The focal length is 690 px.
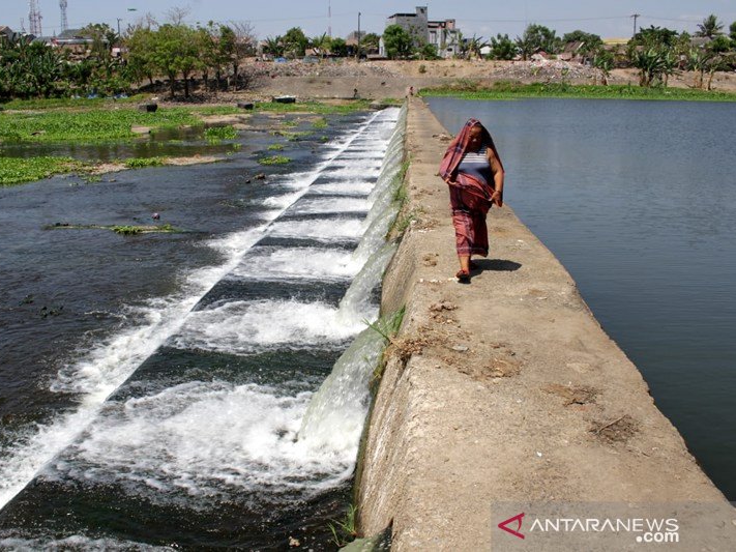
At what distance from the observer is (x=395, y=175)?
1489cm

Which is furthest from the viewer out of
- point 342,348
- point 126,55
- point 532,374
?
point 126,55

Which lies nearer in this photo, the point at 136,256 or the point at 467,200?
the point at 467,200

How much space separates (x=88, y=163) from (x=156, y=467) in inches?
809

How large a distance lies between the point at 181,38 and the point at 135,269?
5257 centimetres

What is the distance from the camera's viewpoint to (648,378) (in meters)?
7.01

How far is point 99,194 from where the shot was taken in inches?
695

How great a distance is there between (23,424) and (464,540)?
15.3ft

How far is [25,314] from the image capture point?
356 inches

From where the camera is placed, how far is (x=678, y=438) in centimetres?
402

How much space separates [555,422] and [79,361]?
5.42m

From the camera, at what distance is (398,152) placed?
18.9 metres

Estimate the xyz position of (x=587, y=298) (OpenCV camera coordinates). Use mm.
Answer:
(3002, 311, 9386)

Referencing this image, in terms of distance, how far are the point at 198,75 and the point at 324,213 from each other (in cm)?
6369

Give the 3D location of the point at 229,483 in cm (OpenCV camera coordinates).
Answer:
(-104, 155, 512)

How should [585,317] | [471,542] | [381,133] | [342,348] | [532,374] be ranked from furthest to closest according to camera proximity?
1. [381,133]
2. [342,348]
3. [585,317]
4. [532,374]
5. [471,542]

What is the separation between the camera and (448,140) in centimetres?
2023

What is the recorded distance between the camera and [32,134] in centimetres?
3241

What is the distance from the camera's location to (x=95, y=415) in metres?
6.05

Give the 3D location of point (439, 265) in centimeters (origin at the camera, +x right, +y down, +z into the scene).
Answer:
(77, -11, 743)

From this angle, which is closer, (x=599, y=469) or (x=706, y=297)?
(x=599, y=469)

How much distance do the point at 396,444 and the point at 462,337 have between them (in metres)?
1.50

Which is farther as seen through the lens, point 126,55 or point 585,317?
point 126,55
